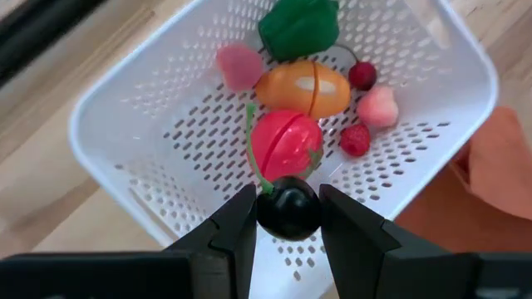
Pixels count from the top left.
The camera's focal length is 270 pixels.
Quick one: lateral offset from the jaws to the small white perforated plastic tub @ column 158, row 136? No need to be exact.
92 mm to the left
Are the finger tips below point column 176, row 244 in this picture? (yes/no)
no
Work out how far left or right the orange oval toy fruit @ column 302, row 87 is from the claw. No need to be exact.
13 mm to the right
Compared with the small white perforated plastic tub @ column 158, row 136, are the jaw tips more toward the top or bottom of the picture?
bottom
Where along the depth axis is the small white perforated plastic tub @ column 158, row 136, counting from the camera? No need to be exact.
~200 mm
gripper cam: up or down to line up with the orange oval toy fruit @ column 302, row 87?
up
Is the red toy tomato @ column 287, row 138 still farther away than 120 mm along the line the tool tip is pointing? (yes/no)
no
